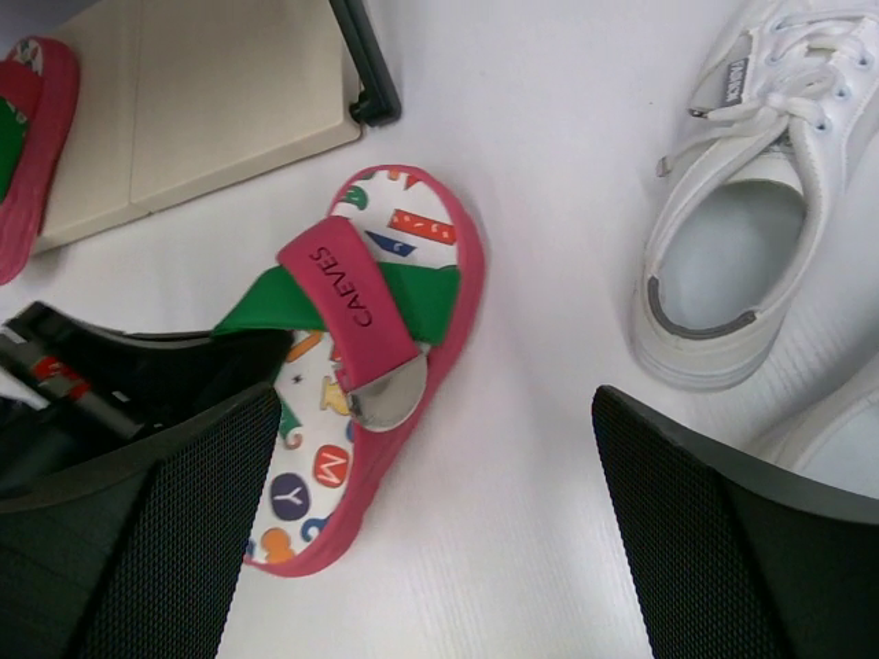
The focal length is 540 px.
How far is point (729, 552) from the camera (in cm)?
7.7
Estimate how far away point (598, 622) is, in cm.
28.5
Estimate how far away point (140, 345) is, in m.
0.235
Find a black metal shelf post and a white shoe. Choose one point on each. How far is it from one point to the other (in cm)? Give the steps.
Black metal shelf post: at (377, 109), depth ≈ 37.5 cm
White shoe: at (786, 99), depth ≈ 20.6 cm
Offset across the image ≈ 19.0 cm
Depth offset = 37.5 − 20.6 = 16.9 cm
Straight-line distance = √(offset across the image² + depth offset²) = √(19.0² + 16.9²) = 25.4 cm
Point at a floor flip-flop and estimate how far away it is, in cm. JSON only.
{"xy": [377, 288], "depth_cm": 26.8}
